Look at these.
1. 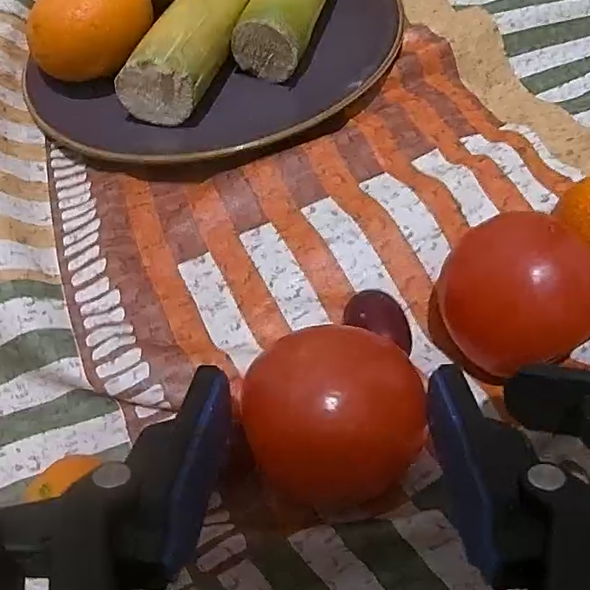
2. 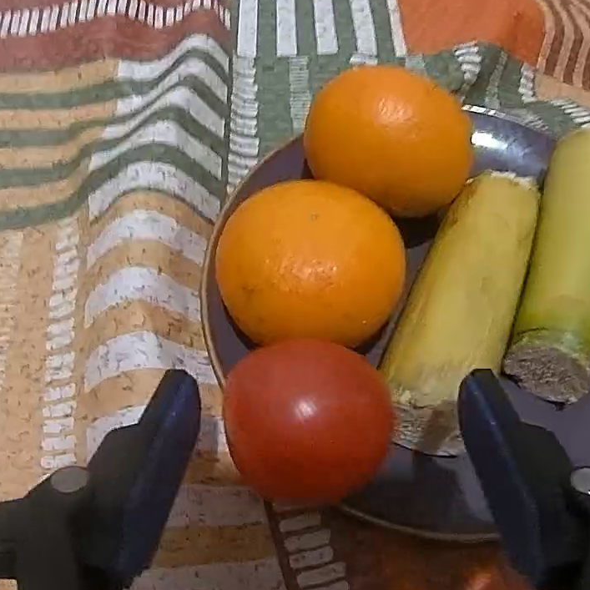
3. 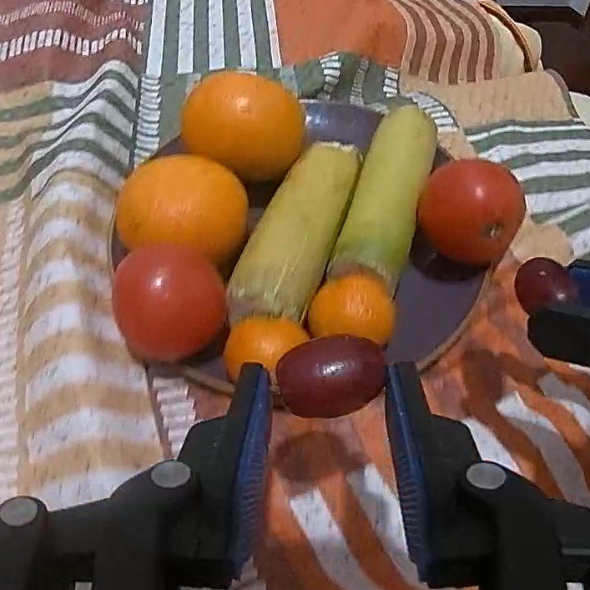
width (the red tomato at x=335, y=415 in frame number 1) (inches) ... 1.7
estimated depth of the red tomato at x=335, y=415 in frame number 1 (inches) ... 4.2
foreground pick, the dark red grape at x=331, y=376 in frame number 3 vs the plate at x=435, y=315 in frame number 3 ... dark red grape
